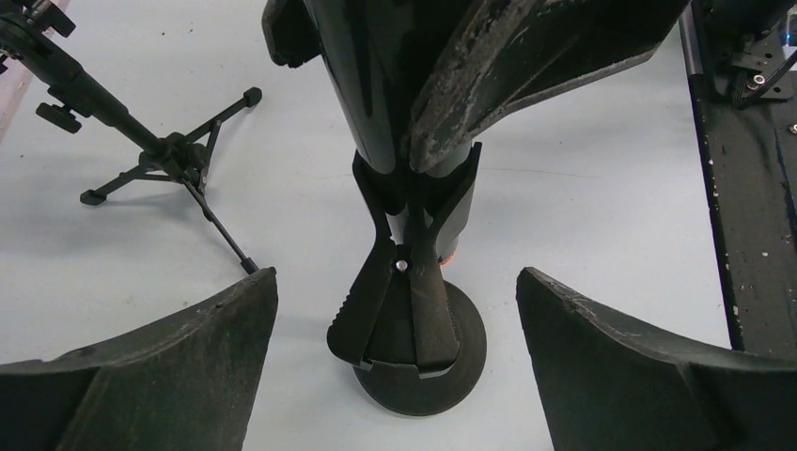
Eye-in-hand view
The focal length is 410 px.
<question>How far is it, along the gripper's heading, from the fingertips to the tripod at x=175, y=157?
1) 0.023 m
2) 0.046 m
3) 0.175 m
4) 0.089 m</question>
<answer>3)</answer>
<question>Which direction, left or right, aligns the end effector with the round-based stand at x=416, y=396?
1) left
2) right</question>
<answer>2)</answer>
<question>Does reaching the tripod at x=175, y=157 mean moving the hand left or right?
1) left
2) right</question>
<answer>1)</answer>
<question>After going 0.04 m forward, am I still short of the round-based stand at x=416, y=396?
1) Yes
2) No</question>
<answer>2)</answer>
